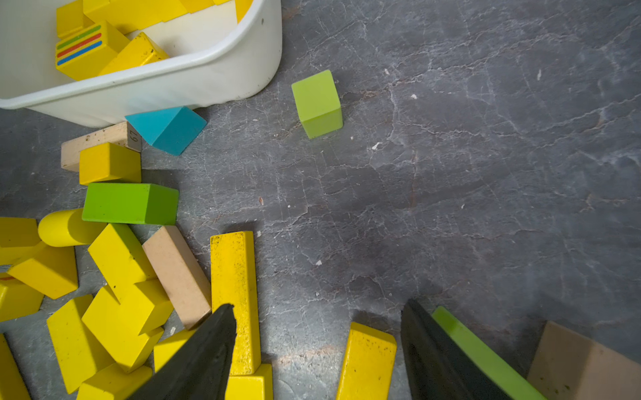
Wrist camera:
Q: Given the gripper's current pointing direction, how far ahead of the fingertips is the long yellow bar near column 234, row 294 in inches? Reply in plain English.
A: Roughly 2.0 inches.
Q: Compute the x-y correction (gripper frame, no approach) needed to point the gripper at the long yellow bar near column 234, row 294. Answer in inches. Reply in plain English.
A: Move 2.4 inches left and 1.8 inches down.
